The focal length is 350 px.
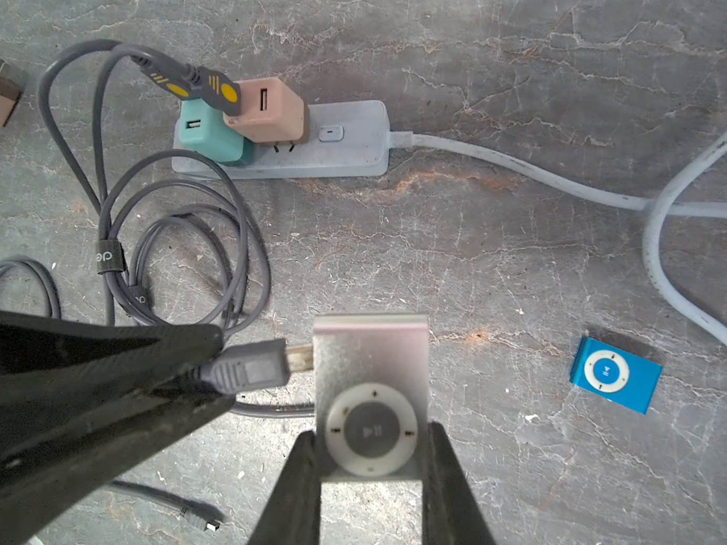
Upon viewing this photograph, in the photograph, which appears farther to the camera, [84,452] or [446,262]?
[446,262]

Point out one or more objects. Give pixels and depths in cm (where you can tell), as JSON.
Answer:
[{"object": "power strip", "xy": [350, 143], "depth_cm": 24.0}, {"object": "silver player", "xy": [370, 358], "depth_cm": 8.7}, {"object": "desk", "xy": [519, 261], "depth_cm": 23.4}, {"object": "cable plug", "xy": [248, 373]}]

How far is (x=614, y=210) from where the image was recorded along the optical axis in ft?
0.727

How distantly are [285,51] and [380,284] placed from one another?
7.90 inches

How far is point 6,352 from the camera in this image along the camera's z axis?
9.5cm

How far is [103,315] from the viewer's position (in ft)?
1.049

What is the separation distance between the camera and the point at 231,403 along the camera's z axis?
9.1 cm

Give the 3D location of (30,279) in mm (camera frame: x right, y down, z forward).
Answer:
(-331, 6, 347)

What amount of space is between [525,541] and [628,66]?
11.38 inches

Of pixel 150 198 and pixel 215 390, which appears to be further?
pixel 150 198

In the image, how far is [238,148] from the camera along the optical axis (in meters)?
0.239

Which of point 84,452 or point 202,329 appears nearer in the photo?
point 84,452

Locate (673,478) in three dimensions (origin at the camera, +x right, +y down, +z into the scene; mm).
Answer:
(178, 110, 206)

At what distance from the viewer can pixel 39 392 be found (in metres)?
0.069

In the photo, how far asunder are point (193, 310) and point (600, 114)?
1.083 feet

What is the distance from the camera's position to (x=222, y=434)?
281mm

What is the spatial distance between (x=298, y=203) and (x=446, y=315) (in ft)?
0.454

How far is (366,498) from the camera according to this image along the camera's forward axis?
0.249 meters
